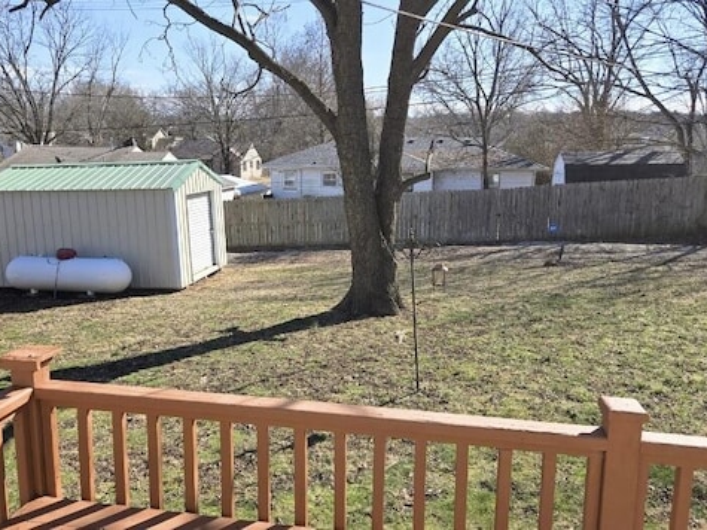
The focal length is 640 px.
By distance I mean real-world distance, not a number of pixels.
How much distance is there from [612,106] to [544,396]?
24.7 m

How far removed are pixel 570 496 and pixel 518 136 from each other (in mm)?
35017

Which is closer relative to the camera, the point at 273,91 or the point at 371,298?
the point at 371,298

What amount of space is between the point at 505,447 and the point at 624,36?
1702 centimetres

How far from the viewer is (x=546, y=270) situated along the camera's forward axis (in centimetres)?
1104

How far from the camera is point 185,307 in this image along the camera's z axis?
908cm

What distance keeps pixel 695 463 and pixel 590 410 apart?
276 centimetres

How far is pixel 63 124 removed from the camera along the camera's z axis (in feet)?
132

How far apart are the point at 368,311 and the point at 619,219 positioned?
11.9 metres

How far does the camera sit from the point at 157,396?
8.12 ft

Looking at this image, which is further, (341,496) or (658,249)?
(658,249)

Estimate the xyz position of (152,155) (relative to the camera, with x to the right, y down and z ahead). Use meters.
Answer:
(-9.13, -4.97, 28.51)

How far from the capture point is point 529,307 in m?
7.95

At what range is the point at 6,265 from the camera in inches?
433

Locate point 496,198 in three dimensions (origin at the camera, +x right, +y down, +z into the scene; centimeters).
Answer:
(387, -180, 1740)

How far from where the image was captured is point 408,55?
737 cm

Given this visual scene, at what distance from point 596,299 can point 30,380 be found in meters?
7.33

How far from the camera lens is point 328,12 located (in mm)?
7143

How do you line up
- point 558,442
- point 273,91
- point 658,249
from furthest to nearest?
point 273,91 → point 658,249 → point 558,442

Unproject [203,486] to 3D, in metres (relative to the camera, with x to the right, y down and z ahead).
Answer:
(-0.86, 1.27, 3.61)

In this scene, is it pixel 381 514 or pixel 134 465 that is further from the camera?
pixel 134 465

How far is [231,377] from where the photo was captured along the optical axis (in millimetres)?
5560

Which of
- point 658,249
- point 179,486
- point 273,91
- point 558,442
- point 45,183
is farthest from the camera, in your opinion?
point 273,91
